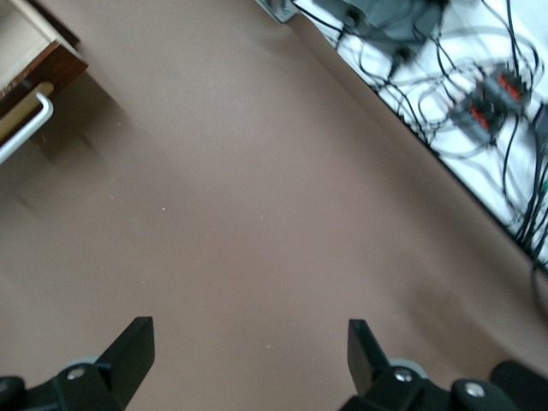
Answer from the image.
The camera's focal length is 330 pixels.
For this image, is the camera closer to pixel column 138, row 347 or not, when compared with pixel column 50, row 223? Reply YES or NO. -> YES
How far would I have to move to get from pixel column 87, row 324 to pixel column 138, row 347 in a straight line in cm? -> 62.0
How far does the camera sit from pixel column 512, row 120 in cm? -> 61.1
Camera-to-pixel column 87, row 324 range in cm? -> 64.1
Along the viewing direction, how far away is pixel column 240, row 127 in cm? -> 64.8
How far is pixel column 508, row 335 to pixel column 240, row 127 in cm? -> 66.4
